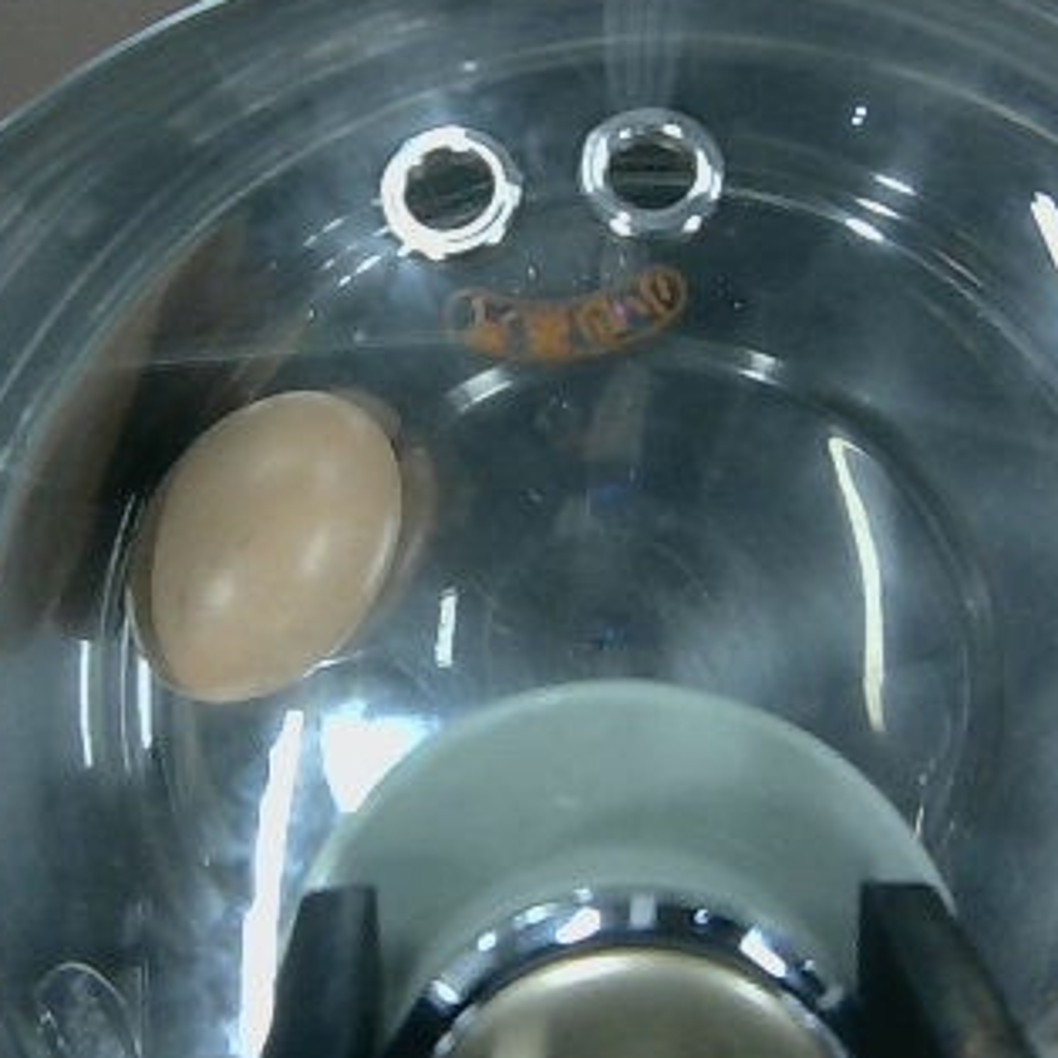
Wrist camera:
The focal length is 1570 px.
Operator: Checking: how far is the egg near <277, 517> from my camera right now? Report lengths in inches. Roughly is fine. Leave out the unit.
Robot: 10
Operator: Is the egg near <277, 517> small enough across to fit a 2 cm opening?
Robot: no
